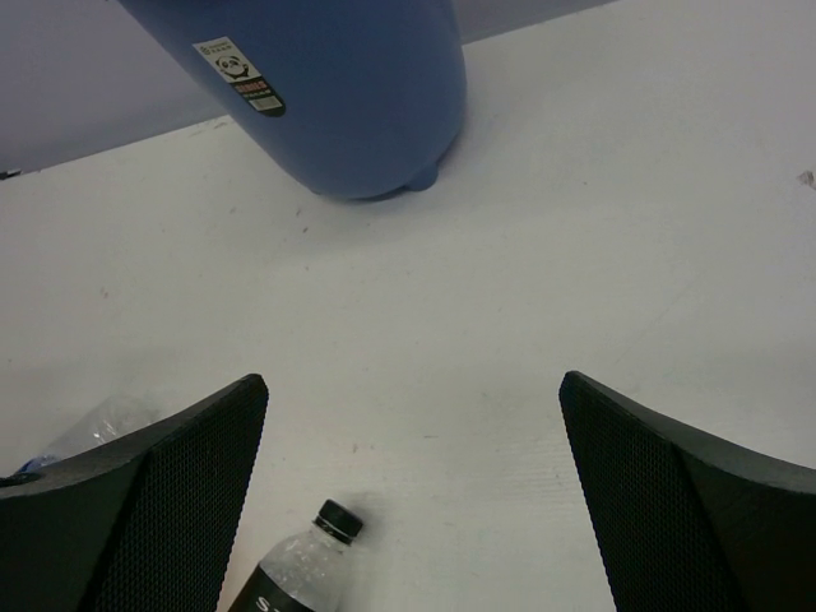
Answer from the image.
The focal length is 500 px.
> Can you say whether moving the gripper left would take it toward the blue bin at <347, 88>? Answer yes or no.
yes
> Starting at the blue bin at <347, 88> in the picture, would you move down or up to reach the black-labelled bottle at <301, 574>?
down
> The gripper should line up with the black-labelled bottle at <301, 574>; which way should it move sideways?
left
